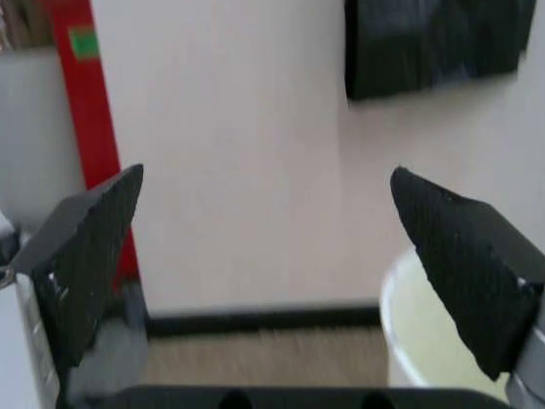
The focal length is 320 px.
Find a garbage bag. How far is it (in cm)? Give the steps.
Pixel: (439, 10)
Edges: (346, 19), (531, 19)
Span in the image = 531 − 346 = 185 px
True span ≈ 29.6 cm
Depth = focal length × true span ÷ span in the image = 320 × 29.6 ÷ 185 = 51.2 cm
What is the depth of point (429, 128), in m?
0.574
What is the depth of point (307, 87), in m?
0.571
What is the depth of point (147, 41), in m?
0.571
